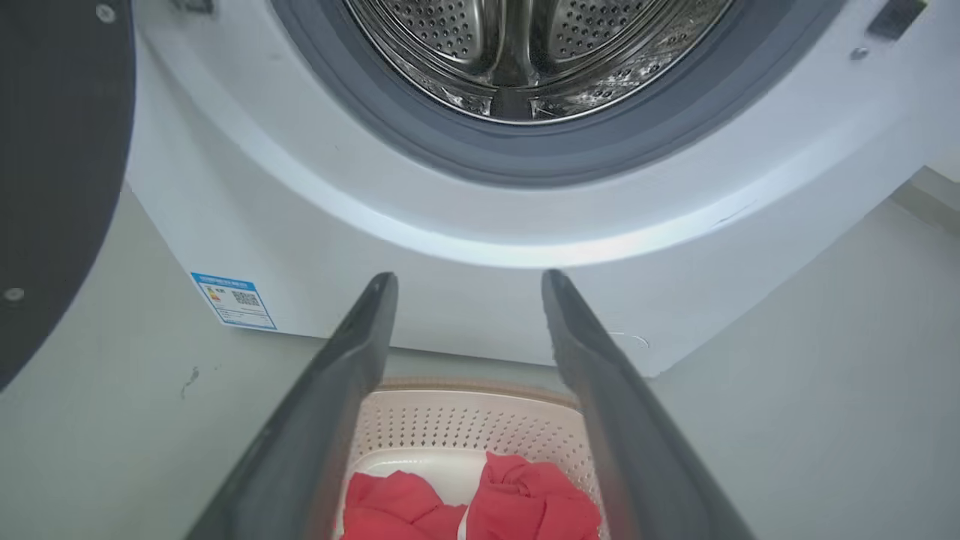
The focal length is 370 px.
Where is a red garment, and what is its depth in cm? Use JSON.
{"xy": [528, 507], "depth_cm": 35.0}
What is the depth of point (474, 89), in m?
0.62
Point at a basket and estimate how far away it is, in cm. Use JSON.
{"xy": [431, 421], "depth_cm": 39.6}
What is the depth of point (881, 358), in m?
0.66
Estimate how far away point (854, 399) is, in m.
0.59
